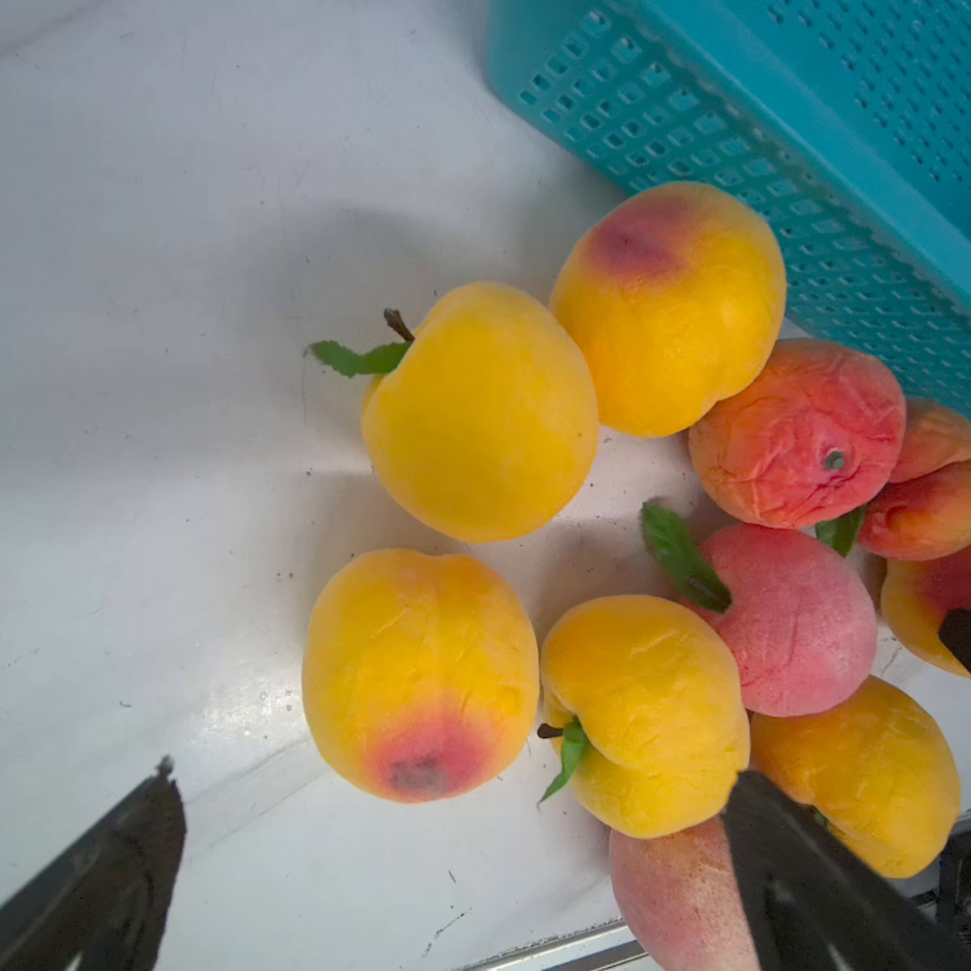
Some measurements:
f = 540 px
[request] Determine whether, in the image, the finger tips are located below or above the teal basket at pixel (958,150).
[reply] below
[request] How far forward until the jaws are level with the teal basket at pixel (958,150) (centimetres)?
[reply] ~26.2 cm
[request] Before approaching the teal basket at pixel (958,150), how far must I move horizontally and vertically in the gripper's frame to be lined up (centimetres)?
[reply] 27.0 cm to the right, 10.7 cm up
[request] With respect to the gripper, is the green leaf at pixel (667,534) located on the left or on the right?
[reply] right
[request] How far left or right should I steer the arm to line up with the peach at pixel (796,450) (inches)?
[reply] 5.1 in to the right
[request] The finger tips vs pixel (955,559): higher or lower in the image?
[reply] lower
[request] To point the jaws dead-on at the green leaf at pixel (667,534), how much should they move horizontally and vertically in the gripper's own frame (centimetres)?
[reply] 10.4 cm to the right, 4.0 cm down
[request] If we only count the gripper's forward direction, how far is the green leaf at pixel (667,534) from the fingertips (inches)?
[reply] ~5.8 in
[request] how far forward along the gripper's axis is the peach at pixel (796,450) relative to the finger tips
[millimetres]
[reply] ~117 mm
